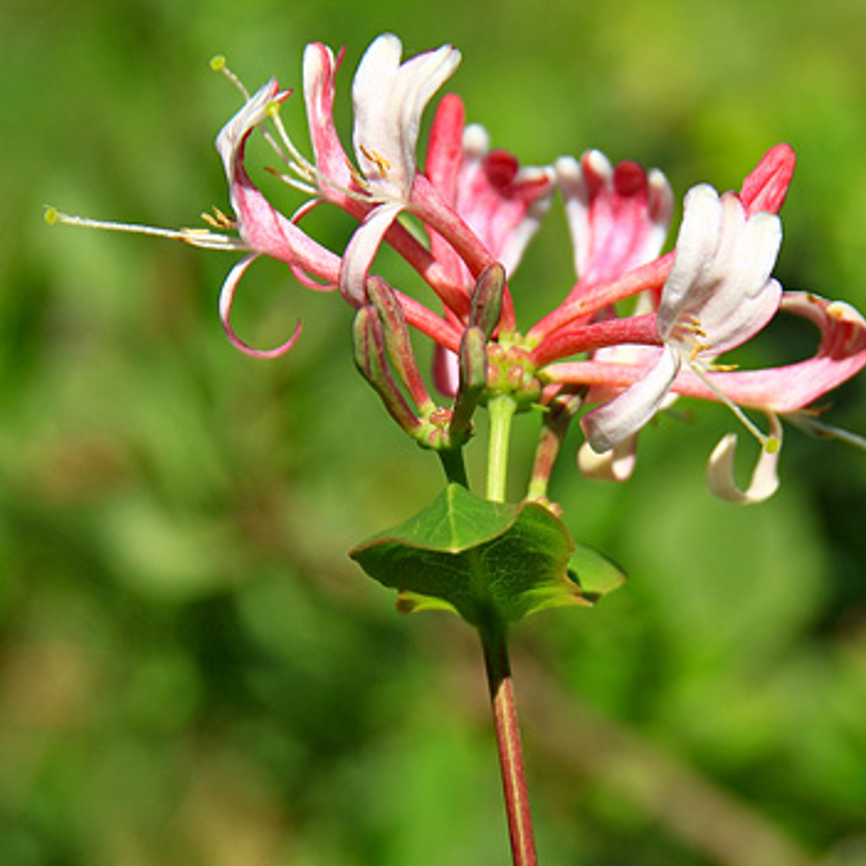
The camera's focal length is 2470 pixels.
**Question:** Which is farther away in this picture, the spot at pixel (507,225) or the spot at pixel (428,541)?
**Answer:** the spot at pixel (507,225)

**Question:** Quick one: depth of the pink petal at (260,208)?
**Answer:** approximately 9.9 in

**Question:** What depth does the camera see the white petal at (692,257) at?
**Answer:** approximately 9.3 in

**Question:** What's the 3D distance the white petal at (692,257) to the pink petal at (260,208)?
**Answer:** approximately 1.8 in

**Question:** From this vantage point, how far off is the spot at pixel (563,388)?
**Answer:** approximately 10.0 in

